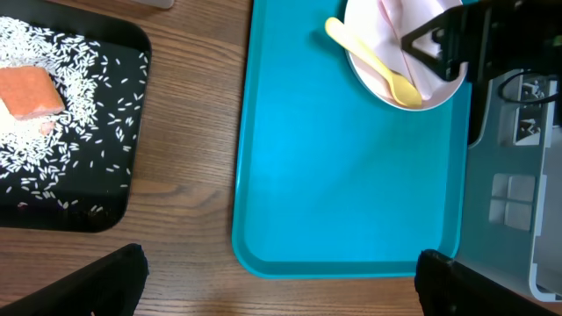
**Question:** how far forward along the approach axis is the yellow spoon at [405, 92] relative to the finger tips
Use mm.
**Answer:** 286 mm

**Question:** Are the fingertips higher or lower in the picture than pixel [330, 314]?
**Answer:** Higher

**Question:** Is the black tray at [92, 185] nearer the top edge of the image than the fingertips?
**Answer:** Yes

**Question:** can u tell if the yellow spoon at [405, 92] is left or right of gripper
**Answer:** Right

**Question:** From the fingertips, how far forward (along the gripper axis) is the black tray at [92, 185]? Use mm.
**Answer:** 163 mm

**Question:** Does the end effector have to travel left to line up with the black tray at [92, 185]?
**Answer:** Yes

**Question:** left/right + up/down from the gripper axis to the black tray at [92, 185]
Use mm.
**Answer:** 183 mm to the left, 71 mm down

